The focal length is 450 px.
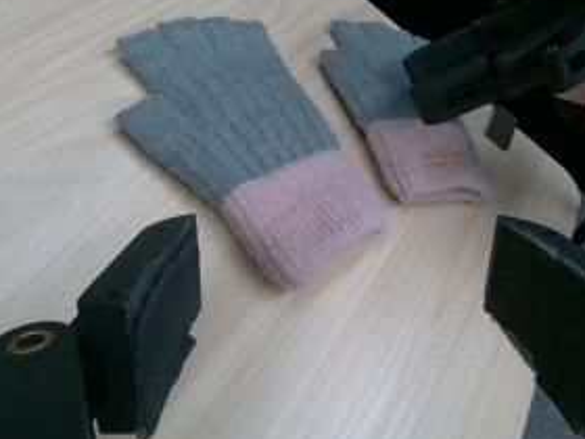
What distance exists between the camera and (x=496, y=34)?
0.254 m

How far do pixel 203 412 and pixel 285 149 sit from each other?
0.416ft

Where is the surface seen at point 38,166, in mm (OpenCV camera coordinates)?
(-107, -23, 192)

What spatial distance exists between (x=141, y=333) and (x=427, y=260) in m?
0.207

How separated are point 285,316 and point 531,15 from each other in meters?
0.207

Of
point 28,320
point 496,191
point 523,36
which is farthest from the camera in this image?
point 496,191

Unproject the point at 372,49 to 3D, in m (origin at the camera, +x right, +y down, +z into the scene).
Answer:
(0.056, -0.118, 0.311)

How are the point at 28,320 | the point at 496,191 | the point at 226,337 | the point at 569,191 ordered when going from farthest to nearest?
the point at 569,191 → the point at 496,191 → the point at 226,337 → the point at 28,320

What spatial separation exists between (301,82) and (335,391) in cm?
18.2

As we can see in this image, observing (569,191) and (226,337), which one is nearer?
(226,337)

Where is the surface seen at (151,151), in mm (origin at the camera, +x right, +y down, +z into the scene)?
(-65, -31, 209)

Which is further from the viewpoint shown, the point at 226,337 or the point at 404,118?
the point at 404,118

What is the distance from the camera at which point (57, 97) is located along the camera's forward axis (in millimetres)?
211

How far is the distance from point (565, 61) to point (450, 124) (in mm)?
99

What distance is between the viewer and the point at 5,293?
0.165m

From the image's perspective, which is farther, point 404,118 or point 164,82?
point 404,118

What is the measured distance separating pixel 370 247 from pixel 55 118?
0.164m

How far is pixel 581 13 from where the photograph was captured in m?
0.198

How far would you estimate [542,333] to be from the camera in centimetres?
8.3

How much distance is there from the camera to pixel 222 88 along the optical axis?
238mm

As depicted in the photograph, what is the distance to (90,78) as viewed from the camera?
8.78 inches

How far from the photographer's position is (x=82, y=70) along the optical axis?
224 millimetres

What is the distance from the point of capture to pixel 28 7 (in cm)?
22.9
